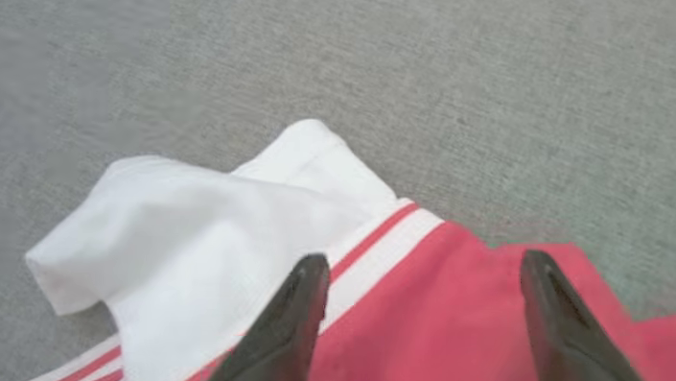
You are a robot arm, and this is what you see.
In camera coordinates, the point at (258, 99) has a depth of 19.1 centimeters.
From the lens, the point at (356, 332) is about 12.5 centimeters away.
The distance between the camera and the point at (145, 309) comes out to 14.6 centimeters.
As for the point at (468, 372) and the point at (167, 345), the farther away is the point at (167, 345).
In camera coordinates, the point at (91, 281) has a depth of 15.4 centimeters.
